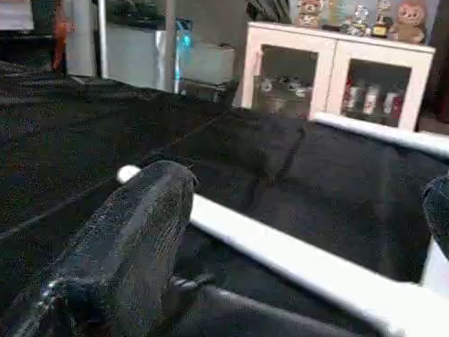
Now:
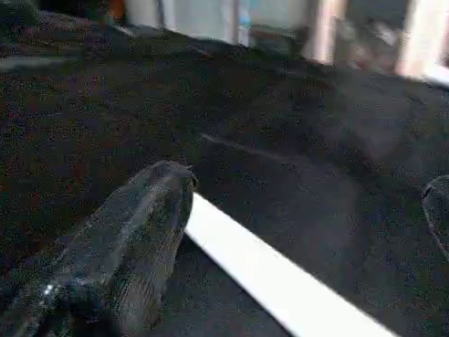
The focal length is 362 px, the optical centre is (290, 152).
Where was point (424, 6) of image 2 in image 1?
[326, 70]
